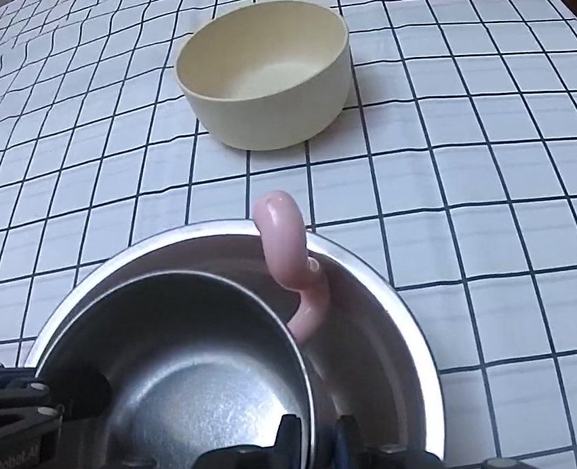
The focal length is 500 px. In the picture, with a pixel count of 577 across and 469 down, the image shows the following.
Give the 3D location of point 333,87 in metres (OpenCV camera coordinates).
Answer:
(0.027, -0.091, 0.300)

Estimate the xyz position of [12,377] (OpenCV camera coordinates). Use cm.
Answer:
(-10.3, 4.9, 16.1)

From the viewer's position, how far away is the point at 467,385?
0.723 ft

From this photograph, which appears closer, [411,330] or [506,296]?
[411,330]

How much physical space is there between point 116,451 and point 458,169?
0.24 meters

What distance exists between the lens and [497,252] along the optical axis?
257 mm

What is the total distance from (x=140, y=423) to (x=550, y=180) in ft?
0.85

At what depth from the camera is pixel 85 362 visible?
0.574 feet

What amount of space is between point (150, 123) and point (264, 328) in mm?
259

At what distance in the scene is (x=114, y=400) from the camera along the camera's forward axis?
0.18 meters

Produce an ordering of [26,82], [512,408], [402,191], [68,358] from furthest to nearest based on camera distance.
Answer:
[26,82] → [402,191] → [512,408] → [68,358]

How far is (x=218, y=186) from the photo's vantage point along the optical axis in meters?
0.32

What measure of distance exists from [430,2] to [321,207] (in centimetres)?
24.3

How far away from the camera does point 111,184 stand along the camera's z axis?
0.34 metres

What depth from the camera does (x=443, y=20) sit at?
383 mm

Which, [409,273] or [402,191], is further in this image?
[402,191]

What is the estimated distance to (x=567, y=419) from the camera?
0.20 metres

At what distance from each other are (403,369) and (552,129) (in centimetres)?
22.0

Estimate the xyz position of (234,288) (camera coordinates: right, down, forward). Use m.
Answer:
(-0.017, 0.017, 0.160)

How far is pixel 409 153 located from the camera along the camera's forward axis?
1.003 ft

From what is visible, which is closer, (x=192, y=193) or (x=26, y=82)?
(x=192, y=193)

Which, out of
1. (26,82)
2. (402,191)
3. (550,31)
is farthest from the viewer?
(26,82)

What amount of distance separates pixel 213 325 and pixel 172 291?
0.062 ft
